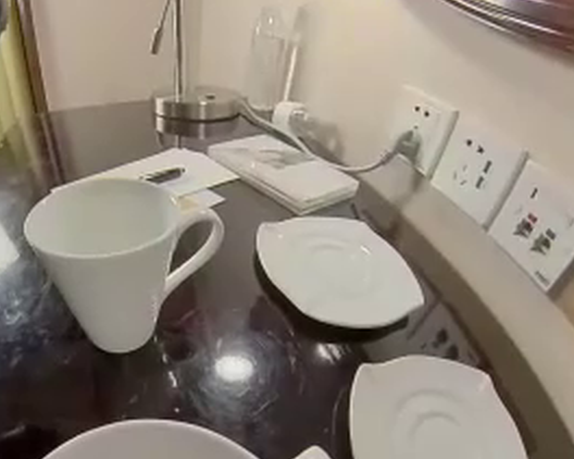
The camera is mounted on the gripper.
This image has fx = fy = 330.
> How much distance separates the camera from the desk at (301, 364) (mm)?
I'd estimate 222 mm.
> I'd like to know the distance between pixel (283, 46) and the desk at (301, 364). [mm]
That's roughly 647 mm.
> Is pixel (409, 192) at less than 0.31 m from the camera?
no
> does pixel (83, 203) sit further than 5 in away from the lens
yes
